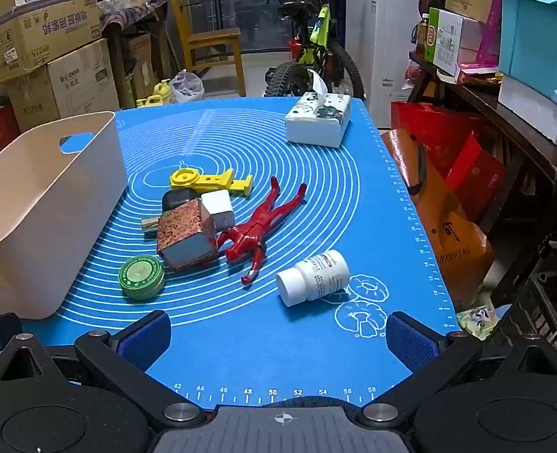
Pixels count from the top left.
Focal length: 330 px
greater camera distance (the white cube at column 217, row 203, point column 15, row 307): the white cube at column 217, row 203
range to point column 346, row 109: 22.1 inches
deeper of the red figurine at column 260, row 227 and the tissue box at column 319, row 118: the tissue box
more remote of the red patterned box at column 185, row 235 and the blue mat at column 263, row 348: the red patterned box
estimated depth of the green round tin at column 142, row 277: 12.4 inches
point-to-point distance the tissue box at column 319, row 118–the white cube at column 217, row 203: 9.1 inches
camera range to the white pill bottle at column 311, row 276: 11.4 inches
